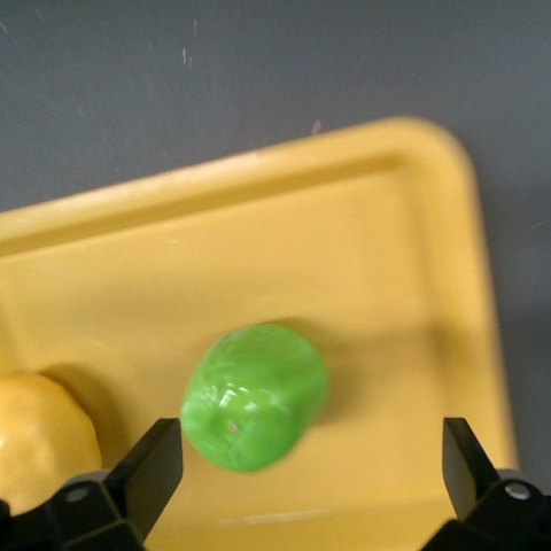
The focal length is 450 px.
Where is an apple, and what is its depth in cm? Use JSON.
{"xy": [255, 396], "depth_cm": 19.6}
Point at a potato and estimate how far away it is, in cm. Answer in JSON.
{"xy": [25, 436], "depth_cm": 25.6}
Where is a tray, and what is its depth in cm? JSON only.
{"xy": [444, 231], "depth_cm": 22.6}
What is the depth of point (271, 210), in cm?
25.0
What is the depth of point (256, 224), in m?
0.252
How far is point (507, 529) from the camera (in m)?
0.091
